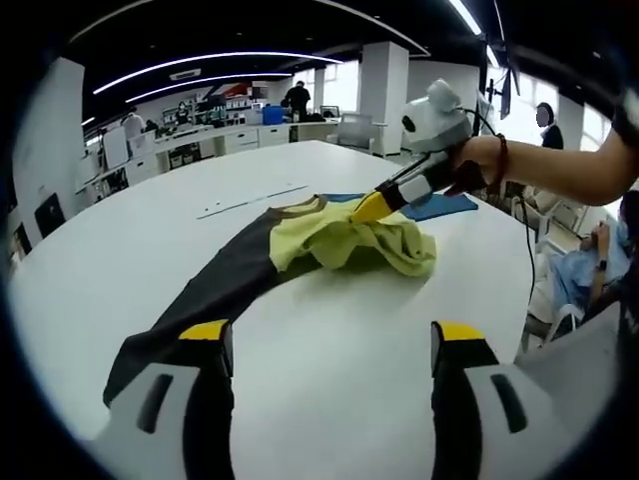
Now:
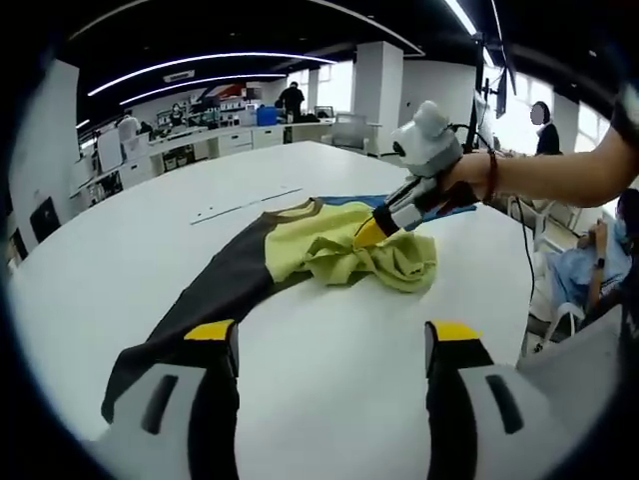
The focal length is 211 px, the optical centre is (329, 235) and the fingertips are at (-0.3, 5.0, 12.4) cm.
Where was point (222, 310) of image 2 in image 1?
[227, 298]
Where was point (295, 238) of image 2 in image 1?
[300, 232]
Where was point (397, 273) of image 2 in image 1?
[404, 255]
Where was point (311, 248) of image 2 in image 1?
[314, 236]
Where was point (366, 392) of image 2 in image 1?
[369, 382]
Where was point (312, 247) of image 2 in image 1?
[315, 235]
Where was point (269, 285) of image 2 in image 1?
[272, 275]
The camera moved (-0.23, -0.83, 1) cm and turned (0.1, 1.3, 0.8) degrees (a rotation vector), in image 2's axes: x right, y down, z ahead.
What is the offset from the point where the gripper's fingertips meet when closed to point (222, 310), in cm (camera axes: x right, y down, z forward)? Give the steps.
Match in image 1: (227, 298)
Lens distortion: too large to triangulate
Depth by eye ≈ 21.9 cm
Right of the camera ≈ -12.9 cm
Down from the camera ≈ 9.0 cm
From the fingertips = (right, down, depth) - fingertips = (-12.9, 9.0, 21.9) - (-0.3, 5.0, 12.4) = (-12.6, 4.0, 9.5) cm
Between the fingers? no
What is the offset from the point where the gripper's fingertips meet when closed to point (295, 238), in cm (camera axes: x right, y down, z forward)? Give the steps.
Match in image 1: (300, 232)
Lens distortion: small
Corrected for the turn = (300, 232) rotated by (-0.1, -1.3, -0.8) degrees = (295, 233)
Shift in y = 233 - 238 = -5 px, too small to triangulate
Depth by eye ≈ 34.3 cm
Right of the camera = (x - centre x) · depth / focal length = (295 - 329) · 34.3 / 211 = -5.5 cm
Down from the camera = (y - centre y) · depth / focal length = (238 - 235) · 34.3 / 211 = 0.5 cm
From the fingertips = (right, down, depth) - fingertips = (-5.5, 0.5, 34.3) - (-0.3, 5.0, 12.4) = (-5.2, -4.5, 21.9) cm
Between the fingers? no
